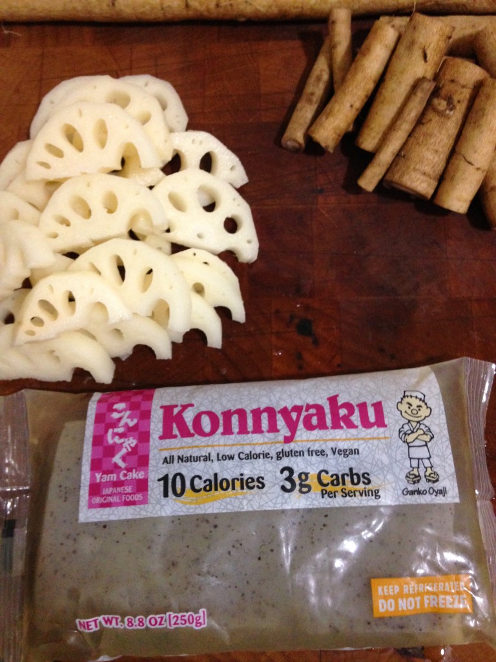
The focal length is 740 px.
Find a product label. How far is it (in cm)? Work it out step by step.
Pixel: (267, 447)
Endpoints: (84, 458), (447, 436)
Span in pixels = sqrt((447 - 84)^2 + (458 - 436)^2) = 364 px
True span: about 12.6 cm
Depth = focal length * true span / span in pixels = 740 * 12.6 / 364 = 25.6 cm
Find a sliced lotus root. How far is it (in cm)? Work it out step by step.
Pixel: (88, 142)
Endpoints: (30, 150), (146, 134)
Span in pixels = sqrt((146 - 30)^2 + (150 - 134)^2) = 117 px
True span: about 4.6 cm
Depth = focal length * true span / span in pixels = 740 * 4.6 / 117 = 29.1 cm
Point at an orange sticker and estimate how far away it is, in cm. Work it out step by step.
Pixel: (422, 596)
Endpoints: (373, 597), (471, 593)
Span in pixels = sqrt((471 - 373)^2 + (597 - 593)^2) = 98 px
True span: about 3.2 cm
Depth = focal length * true span / span in pixels = 740 * 3.2 / 98 = 24.2 cm
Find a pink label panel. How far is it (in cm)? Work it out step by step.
Pixel: (121, 450)
Endpoints: (113, 507), (128, 392)
Span in pixels = sqrt((128 - 113)^2 + (507 - 392)^2) = 116 px
True span: about 4.1 cm
Depth = focal length * true span / span in pixels = 740 * 4.1 / 116 = 26.2 cm
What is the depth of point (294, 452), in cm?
25.6
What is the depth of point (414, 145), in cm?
29.6
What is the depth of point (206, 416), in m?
0.264
